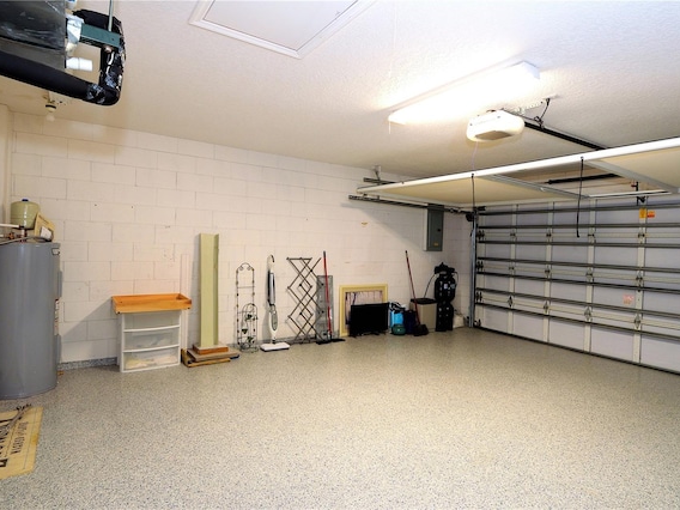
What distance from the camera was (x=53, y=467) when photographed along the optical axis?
2.52 meters

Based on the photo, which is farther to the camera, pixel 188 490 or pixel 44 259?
pixel 44 259

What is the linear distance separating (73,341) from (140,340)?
0.68 meters

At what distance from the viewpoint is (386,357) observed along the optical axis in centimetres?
525

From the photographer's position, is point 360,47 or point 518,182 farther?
point 518,182

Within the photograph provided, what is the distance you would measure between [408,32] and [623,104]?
2201mm

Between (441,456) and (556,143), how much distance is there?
146 inches

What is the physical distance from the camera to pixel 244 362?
485 centimetres

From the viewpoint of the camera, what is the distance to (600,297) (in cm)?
570

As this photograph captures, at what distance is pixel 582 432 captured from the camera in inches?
123

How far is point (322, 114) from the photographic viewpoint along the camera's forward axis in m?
3.88

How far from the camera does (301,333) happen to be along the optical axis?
5.98m

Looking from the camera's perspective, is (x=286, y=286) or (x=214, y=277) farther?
(x=286, y=286)

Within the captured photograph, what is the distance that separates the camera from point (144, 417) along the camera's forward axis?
3.26 metres

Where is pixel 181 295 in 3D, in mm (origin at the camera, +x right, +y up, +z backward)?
(-1975, -499, -4978)

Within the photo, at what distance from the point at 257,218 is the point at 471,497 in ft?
14.1

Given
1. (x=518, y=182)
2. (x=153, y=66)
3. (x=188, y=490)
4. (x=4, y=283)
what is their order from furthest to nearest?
(x=518, y=182), (x=4, y=283), (x=153, y=66), (x=188, y=490)

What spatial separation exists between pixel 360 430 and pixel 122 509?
1.64m

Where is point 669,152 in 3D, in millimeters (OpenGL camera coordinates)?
(2560, 795, -2978)

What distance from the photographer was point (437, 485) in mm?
2397

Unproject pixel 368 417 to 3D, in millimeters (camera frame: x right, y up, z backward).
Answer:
(242, -1381, -3350)

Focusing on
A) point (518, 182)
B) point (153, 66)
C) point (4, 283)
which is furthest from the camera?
point (518, 182)

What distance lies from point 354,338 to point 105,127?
14.4 feet
